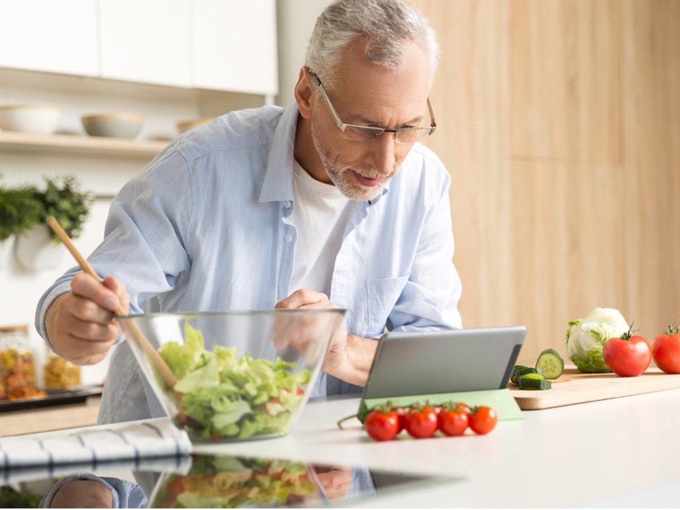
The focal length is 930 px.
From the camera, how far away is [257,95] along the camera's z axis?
3.35 meters

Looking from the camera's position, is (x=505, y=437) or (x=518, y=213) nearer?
(x=505, y=437)

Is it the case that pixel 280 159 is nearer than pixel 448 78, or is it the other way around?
pixel 280 159

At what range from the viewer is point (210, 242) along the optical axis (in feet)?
5.79

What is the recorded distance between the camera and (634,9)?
163 inches

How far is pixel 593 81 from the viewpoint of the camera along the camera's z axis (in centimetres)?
398

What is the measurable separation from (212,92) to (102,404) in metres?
1.67

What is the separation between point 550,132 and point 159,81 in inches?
64.5

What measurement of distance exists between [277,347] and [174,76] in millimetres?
2167

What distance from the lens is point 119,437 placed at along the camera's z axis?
1108mm

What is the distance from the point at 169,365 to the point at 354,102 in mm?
685

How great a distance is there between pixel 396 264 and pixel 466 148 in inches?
66.2

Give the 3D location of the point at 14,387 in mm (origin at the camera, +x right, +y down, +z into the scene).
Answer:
(-991, 404, 2827)

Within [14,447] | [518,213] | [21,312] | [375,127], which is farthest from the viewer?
[518,213]

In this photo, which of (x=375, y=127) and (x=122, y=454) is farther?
(x=375, y=127)

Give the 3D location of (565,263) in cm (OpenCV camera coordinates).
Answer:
(94, 4, 389)

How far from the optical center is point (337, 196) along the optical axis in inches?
73.6

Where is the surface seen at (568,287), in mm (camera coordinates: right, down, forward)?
(958, 137, 3896)

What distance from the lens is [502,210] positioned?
3.63m

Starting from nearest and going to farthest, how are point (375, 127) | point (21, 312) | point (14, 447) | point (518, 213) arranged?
1. point (14, 447)
2. point (375, 127)
3. point (21, 312)
4. point (518, 213)

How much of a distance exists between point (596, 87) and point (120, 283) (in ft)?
10.5

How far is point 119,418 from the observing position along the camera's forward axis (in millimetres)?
1824

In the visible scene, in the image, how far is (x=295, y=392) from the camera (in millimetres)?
1150
